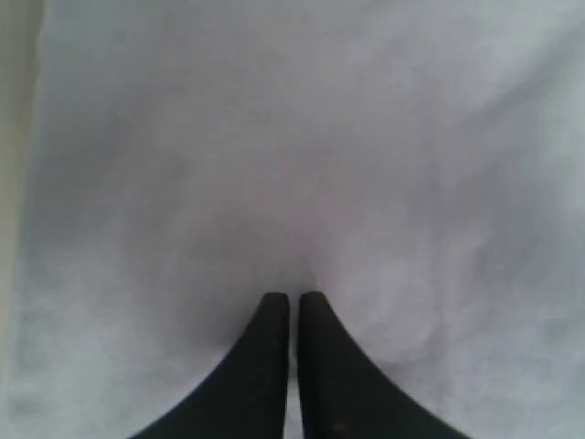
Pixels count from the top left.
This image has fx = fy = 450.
Compute the depth of the point at <91, 406> in camera coordinates. Give it in centimeters. -> Approximately 10.6 centimetres.
Compute the depth of the point at <316, 242> in camera coordinates. Give it in centimeters. -> Approximately 12.0 centimetres.
Compute the depth of the point at <565, 305> in camera coordinates. Give it in centimeters. -> Approximately 11.7 centimetres.
Compute the depth of the point at <303, 337> in camera coordinates. Give it in centimeters. -> Approximately 9.9 centimetres.
